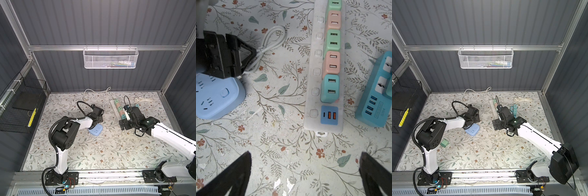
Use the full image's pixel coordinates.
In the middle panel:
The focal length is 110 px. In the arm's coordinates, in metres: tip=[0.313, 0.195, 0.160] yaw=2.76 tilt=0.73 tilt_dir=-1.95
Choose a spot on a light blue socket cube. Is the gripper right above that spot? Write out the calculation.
Light blue socket cube: at (214, 97)
Where the gripper would land: (304, 138)
Gap right in the image ≈ -0.186 m
Gap up in the image ≈ 0.080 m
Image right, in the arm's axes = (cos(yaw), sin(yaw)) = (cos(2.76), sin(2.76)) = (-0.928, 0.372)
Image up, in the arm's axes = (-sin(yaw), cos(yaw)) = (-0.372, -0.928)
Move = gap right × image right + gap up × image up = -0.186 × (-0.928, 0.372) + 0.080 × (-0.372, -0.928) = (0.143, -0.143) m
Target = tip + move = (0.313, 0.195) + (0.143, -0.143) = (0.456, 0.052) m
Distance to move = √(0.143² + (-0.143)²) = 0.202 m
Lined up (within 0.02 m)? 0.202 ≥ 0.02, so no
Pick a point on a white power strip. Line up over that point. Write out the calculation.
White power strip: at (312, 76)
Where the gripper would land: (304, 138)
Gap right in the image ≈ 0.017 m
Gap up in the image ≈ 0.121 m
Image right, in the arm's axes = (cos(yaw), sin(yaw)) = (cos(2.76), sin(2.76)) = (-0.928, 0.372)
Image up, in the arm's axes = (-sin(yaw), cos(yaw)) = (-0.372, -0.928)
Move = gap right × image right + gap up × image up = 0.017 × (-0.928, 0.372) + 0.121 × (-0.372, -0.928) = (-0.061, -0.106) m
Target = tip + move = (0.313, 0.195) + (-0.061, -0.106) = (0.252, 0.089) m
Distance to move = √((-0.061)² + (-0.106)²) = 0.122 m
Lined up before moving (within 0.02 m)? 0.122 ≥ 0.02, so no
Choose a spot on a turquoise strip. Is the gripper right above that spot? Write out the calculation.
Turquoise strip: at (373, 102)
Where the gripper would land: (304, 138)
Gap right in the image ≈ 0.142 m
Gap up in the image ≈ 0.069 m
Image right, in the arm's axes = (cos(yaw), sin(yaw)) = (cos(2.76), sin(2.76)) = (-0.928, 0.372)
Image up, in the arm's axes = (-sin(yaw), cos(yaw)) = (-0.372, -0.928)
Move = gap right × image right + gap up × image up = 0.142 × (-0.928, 0.372) + 0.069 × (-0.372, -0.928) = (-0.157, -0.011) m
Target = tip + move = (0.313, 0.195) + (-0.157, -0.011) = (0.156, 0.184) m
Distance to move = √((-0.157)² + (-0.011)²) = 0.157 m
Lined up (within 0.02 m)? 0.157 ≥ 0.02, so no
